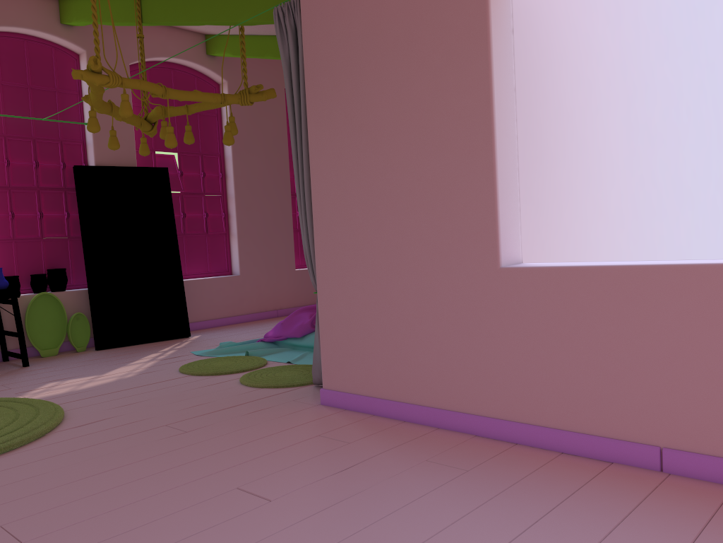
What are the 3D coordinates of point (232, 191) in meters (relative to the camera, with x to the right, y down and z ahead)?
(-1.90, -1.28, 9.22)

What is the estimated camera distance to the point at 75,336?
7.36 m

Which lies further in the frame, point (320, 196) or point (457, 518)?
point (320, 196)

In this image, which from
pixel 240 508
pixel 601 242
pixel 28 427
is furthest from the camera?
pixel 601 242

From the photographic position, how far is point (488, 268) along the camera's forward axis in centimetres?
333

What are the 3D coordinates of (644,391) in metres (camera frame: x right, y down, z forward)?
(1.28, 0.51, 2.83)

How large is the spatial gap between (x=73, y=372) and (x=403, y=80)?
4330 mm

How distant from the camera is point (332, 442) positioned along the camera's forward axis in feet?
11.4

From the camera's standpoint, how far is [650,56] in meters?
5.21

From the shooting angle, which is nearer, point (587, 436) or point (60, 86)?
point (587, 436)

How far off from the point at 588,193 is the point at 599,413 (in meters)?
1.84

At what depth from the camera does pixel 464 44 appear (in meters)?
3.33

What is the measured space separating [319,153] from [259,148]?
5.66m

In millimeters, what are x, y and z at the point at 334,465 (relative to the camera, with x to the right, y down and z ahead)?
(-135, 924, 3102)

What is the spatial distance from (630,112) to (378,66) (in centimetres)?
229

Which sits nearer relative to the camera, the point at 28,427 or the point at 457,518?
the point at 457,518

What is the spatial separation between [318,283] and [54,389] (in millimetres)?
2697

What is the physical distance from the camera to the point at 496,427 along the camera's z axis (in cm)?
336

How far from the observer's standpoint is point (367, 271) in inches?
155

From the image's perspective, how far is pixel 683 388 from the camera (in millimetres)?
2720

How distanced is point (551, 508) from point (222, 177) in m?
7.73

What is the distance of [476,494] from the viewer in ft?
8.75

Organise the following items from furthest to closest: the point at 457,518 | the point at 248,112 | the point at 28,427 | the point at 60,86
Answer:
the point at 248,112, the point at 60,86, the point at 28,427, the point at 457,518
